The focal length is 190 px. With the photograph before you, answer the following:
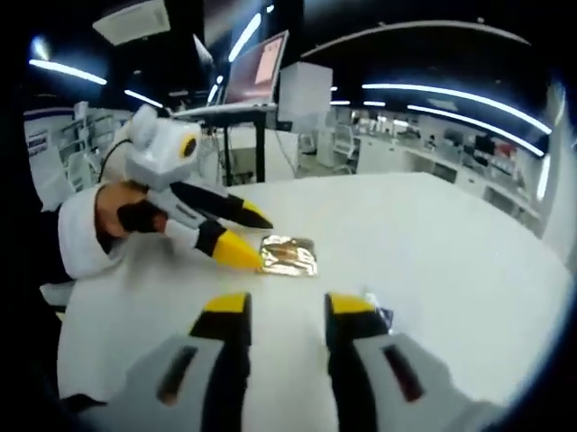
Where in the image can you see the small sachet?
(380,317)

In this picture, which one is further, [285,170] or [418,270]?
[285,170]

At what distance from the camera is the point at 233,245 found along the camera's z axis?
0.179m

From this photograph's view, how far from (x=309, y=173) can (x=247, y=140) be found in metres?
1.681

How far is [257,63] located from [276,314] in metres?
0.642

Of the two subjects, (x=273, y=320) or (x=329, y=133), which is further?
(x=329, y=133)

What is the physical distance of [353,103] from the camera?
14.885 ft

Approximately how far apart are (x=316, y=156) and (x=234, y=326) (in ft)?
12.638

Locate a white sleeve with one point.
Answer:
(86, 229)

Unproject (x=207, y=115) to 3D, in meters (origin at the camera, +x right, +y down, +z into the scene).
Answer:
(-0.189, -0.231, 0.375)

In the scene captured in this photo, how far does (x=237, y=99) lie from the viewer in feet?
1.794

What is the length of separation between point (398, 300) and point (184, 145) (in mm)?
266

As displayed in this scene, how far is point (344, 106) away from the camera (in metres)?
4.670

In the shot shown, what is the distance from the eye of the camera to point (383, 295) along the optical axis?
0.509 ft

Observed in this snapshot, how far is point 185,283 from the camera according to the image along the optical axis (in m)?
0.161

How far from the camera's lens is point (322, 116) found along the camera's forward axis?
3767mm

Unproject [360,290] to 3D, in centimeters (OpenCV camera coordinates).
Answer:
(7.0, 7.5, 16.4)

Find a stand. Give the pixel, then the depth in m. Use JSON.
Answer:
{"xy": [260, 148], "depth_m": 0.669}

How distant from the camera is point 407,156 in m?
2.158

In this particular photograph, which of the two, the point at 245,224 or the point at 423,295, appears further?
the point at 245,224
